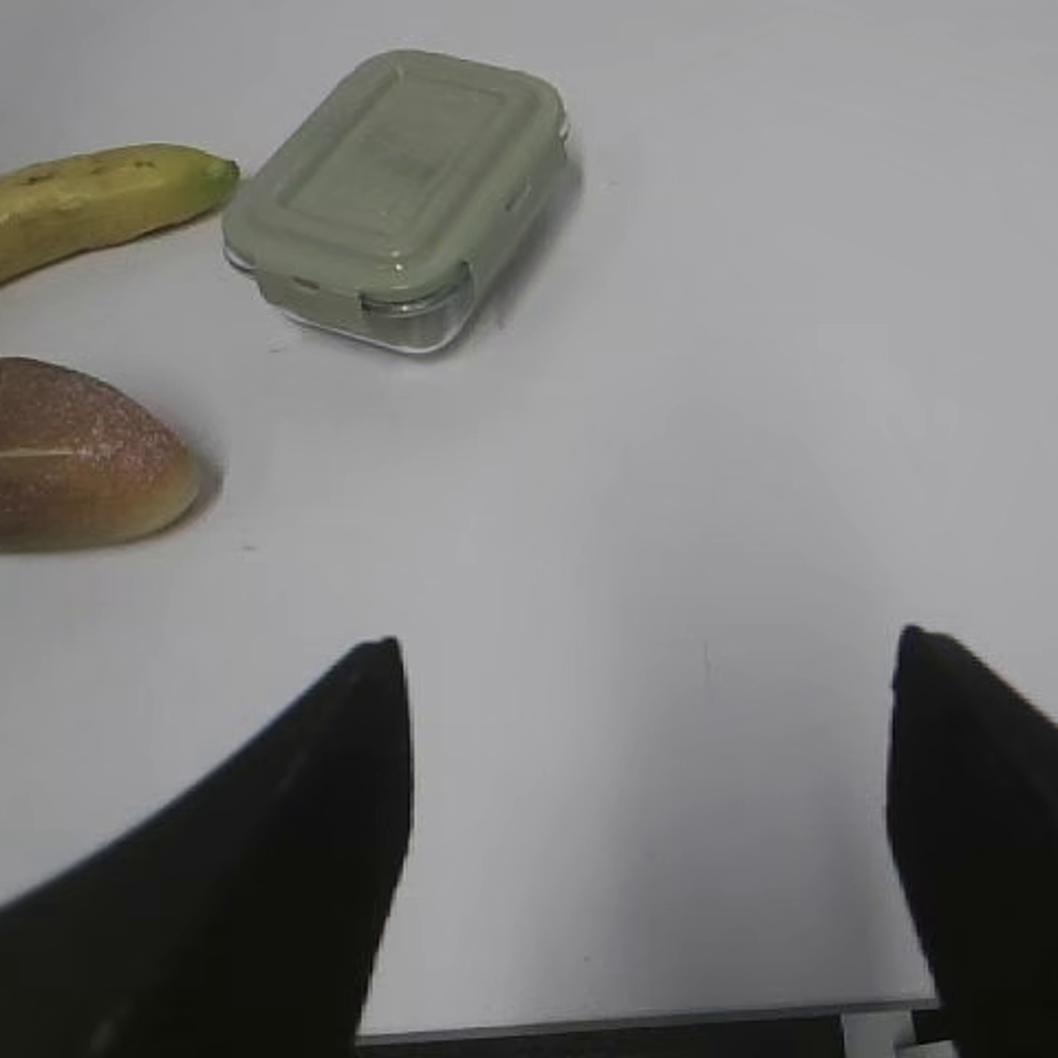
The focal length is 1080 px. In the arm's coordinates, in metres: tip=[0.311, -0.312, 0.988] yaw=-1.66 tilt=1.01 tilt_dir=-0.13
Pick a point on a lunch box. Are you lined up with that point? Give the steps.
Lunch box: at (402, 199)
Spot straight below the gripper: (591, 1012)
Gap right in the image ≈ -0.078 m
Gap up in the image ≈ 0.281 m
Image right, in the arm's axes = (cos(yaw), sin(yaw)) = (cos(-1.66), sin(-1.66)) = (-0.089, -0.996)
Image up, in the arm's axes = (-sin(yaw), cos(yaw)) = (0.996, -0.089)
Move = gap right × image right + gap up × image up = -0.078 × (-0.089, -0.996) + 0.281 × (0.996, -0.089) = (0.287, 0.053) m
Goal = tip + move = (0.311, -0.312) + (0.287, 0.053) = (0.598, -0.259) m
Distance to move = √(0.287² + 0.053²) = 0.292 m
Lined up (within 0.02 m)? 0.292 ≥ 0.02, so no
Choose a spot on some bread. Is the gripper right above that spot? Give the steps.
Bread: at (60, 452)
Spot straight below the gripper: (591, 1012)
Gap right in the image ≈ -0.179 m
Gap up in the image ≈ 0.167 m
Image right, in the arm's axes = (cos(yaw), sin(yaw)) = (cos(-1.66), sin(-1.66)) = (-0.089, -0.996)
Image up, in the arm's axes = (-sin(yaw), cos(yaw)) = (0.996, -0.089)
Move = gap right × image right + gap up × image up = -0.179 × (-0.089, -0.996) + 0.167 × (0.996, -0.089) = (0.182, 0.163) m
Goal = tip + move = (0.311, -0.312) + (0.182, 0.163) = (0.493, -0.149) m
Distance to move = √(0.182² + 0.163²) = 0.244 m
Lined up (within 0.02 m)? 0.244 ≥ 0.02, so no
